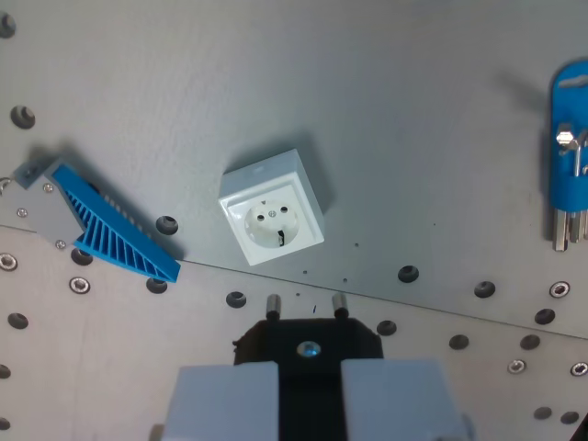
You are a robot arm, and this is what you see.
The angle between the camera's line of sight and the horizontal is 63°.
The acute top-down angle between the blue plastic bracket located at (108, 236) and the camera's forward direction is 44°.
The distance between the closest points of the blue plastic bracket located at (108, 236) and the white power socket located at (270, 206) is 0.067 m.
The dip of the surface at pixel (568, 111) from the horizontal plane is 33°.
